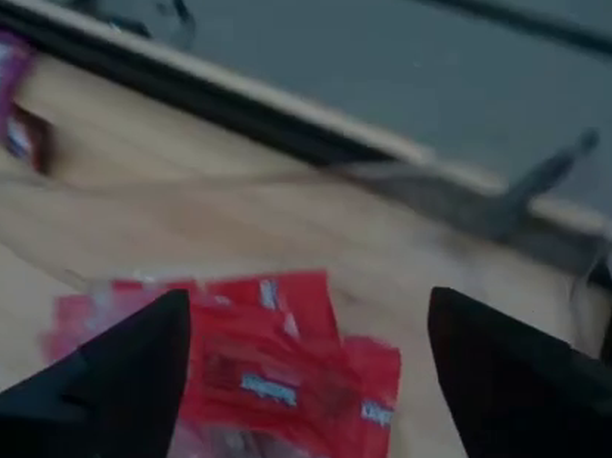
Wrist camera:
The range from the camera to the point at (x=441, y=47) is 126 cm.
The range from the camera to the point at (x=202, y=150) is 30 cm.
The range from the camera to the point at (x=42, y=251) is 27 cm.
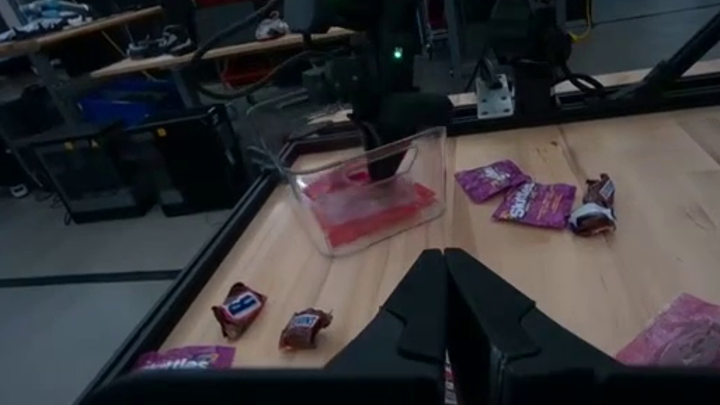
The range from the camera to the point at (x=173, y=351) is 39 cm.
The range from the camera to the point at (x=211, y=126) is 232 cm.
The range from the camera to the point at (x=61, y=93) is 297 cm.
